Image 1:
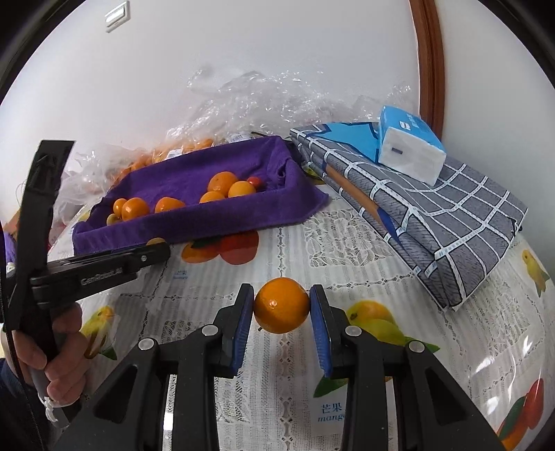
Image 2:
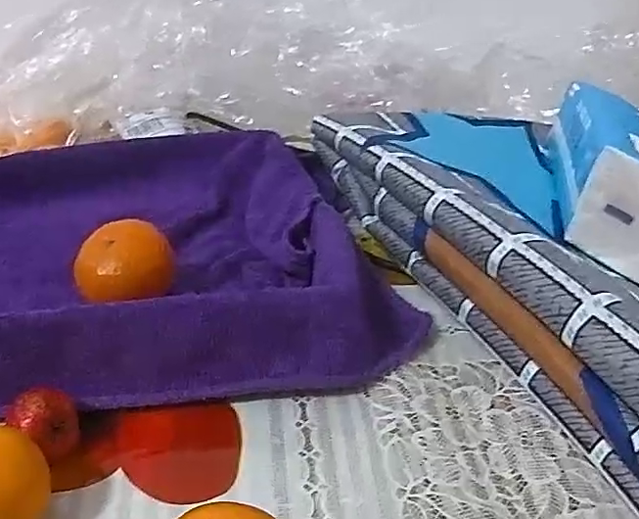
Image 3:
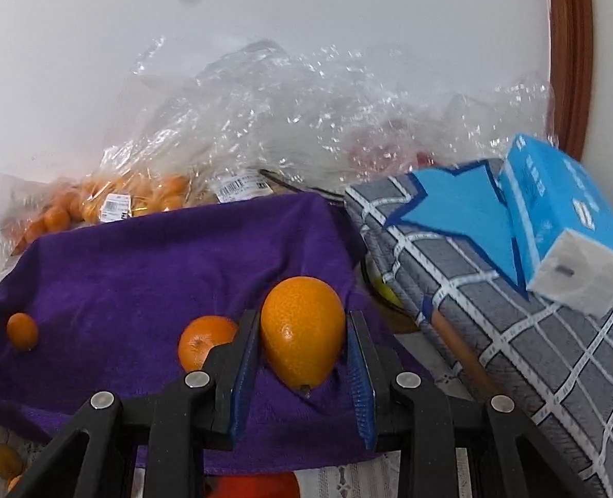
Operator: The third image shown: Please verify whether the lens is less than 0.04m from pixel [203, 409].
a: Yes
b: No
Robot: b: No
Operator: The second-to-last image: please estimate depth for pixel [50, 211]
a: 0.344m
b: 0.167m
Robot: a: 0.344m
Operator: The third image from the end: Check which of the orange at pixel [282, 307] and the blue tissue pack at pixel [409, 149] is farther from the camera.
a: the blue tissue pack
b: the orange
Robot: a: the blue tissue pack
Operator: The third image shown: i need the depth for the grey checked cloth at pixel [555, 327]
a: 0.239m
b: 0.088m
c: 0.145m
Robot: c: 0.145m
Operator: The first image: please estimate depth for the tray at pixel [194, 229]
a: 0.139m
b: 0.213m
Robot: b: 0.213m
